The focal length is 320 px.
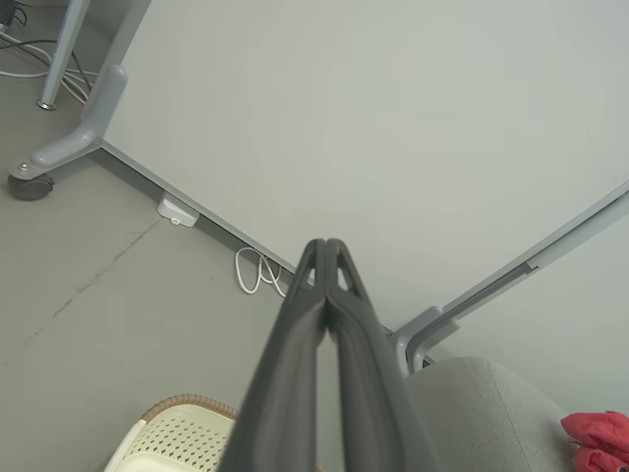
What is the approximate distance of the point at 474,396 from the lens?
579 millimetres

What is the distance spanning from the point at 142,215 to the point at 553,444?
92.4 cm

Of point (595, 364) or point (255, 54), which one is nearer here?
point (255, 54)

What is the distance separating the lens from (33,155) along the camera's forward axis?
58.5 centimetres

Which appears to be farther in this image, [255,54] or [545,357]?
[545,357]

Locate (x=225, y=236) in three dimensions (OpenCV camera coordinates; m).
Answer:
(-0.241, 0.000, 0.895)

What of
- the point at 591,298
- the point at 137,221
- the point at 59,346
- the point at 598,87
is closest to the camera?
the point at 59,346

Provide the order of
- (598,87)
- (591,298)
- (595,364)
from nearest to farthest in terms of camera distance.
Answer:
(598,87), (591,298), (595,364)

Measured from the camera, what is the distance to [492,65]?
1.844ft

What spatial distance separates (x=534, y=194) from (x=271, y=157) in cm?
59.8

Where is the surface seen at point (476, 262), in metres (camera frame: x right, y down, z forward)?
(0.418, 0.069, 0.806)

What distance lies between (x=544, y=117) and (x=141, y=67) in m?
0.806

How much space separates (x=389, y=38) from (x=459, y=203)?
0.383 metres

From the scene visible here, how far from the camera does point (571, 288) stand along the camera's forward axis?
817 millimetres

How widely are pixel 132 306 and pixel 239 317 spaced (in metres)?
0.221

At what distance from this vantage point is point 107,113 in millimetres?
678

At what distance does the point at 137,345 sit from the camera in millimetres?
568

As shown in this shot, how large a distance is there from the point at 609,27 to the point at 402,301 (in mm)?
739

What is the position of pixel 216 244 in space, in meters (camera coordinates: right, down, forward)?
(-0.252, 0.022, 0.851)

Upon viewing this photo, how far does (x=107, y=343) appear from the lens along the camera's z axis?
54.1 centimetres

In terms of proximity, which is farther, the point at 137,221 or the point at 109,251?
the point at 137,221

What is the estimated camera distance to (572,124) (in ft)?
1.969

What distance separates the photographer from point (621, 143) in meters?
0.608
